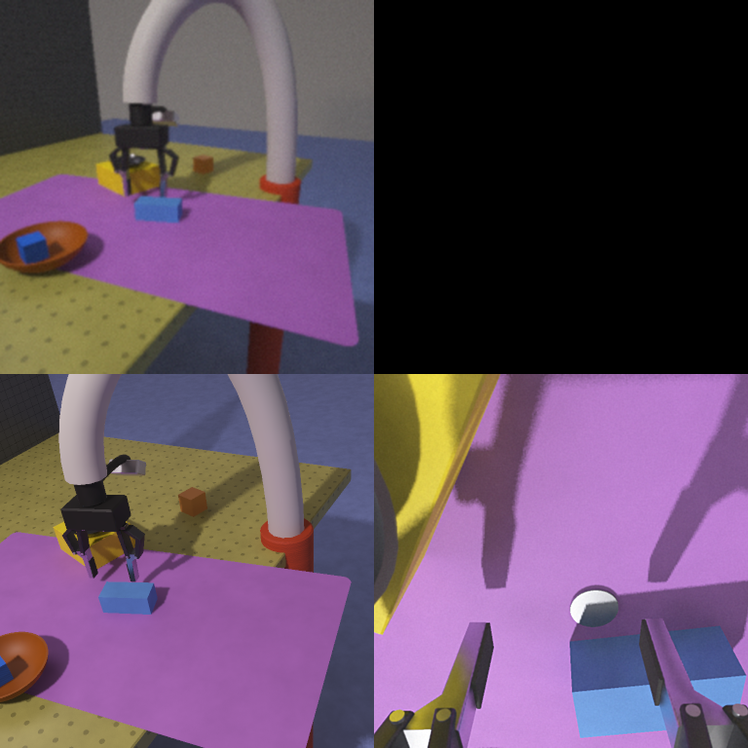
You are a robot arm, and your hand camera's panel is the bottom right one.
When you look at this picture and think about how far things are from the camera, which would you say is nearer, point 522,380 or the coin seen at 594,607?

Point 522,380.

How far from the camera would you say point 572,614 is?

Approximately 18.5 centimetres.

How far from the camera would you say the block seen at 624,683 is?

Approximately 17.2 centimetres.

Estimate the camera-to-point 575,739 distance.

Approximately 24.9 centimetres.

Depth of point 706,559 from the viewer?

Approximately 17.1 centimetres.

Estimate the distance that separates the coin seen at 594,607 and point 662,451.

Approximately 7.9 centimetres.

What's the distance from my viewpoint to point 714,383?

Approximately 13.0 centimetres.

